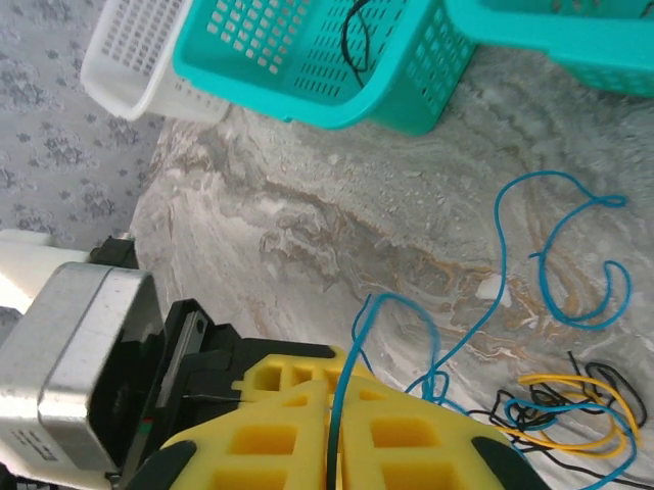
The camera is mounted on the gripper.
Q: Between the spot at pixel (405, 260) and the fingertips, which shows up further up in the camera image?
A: The spot at pixel (405, 260) is further up in the camera image.
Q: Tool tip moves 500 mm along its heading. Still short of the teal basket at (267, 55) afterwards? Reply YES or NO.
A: NO
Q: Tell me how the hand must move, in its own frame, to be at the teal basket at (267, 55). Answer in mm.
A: Measured from the fingertips in the gripper's own frame, the teal basket at (267, 55) lies 61 mm to the left, 75 mm up and 370 mm forward.
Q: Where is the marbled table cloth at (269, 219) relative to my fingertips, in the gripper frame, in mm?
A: Move 57 mm to the left, 71 mm down and 293 mm forward.
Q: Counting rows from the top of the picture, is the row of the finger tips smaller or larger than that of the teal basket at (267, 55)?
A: The row number is larger for the finger tips.
